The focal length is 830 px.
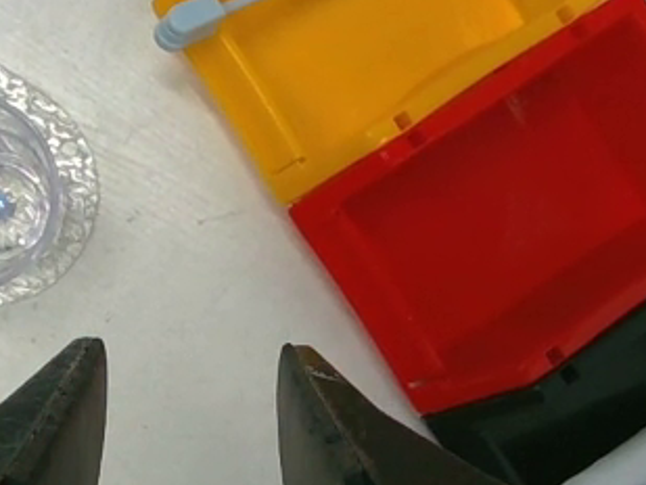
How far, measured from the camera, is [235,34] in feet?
1.392

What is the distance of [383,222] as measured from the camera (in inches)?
17.23

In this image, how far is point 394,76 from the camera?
44.5 centimetres

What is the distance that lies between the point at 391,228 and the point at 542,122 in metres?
0.099

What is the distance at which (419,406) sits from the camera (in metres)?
0.409

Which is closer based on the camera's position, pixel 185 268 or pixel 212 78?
pixel 212 78

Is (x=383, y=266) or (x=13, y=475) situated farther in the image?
(x=383, y=266)

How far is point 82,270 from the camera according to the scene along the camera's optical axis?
1.352 ft

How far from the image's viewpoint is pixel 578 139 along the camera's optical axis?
460mm

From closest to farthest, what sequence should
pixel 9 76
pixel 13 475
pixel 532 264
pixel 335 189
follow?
pixel 13 475, pixel 335 189, pixel 9 76, pixel 532 264

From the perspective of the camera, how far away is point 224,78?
392mm

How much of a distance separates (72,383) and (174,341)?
12.25 inches

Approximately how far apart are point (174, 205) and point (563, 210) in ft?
0.677

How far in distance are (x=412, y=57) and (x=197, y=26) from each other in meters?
0.134

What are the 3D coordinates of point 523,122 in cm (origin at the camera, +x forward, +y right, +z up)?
(45.4, 10.4, 6.3)

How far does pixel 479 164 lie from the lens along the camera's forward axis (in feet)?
1.476

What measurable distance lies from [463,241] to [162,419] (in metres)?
0.183

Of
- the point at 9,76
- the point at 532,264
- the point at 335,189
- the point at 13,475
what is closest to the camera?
the point at 13,475

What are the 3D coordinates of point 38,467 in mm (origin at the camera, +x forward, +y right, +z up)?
(85, -30, -24)

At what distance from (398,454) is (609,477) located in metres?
0.354

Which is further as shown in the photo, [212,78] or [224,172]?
[224,172]

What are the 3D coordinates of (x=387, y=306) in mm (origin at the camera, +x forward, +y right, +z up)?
(397, 29, -30)

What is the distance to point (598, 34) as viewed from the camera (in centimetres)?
40.0
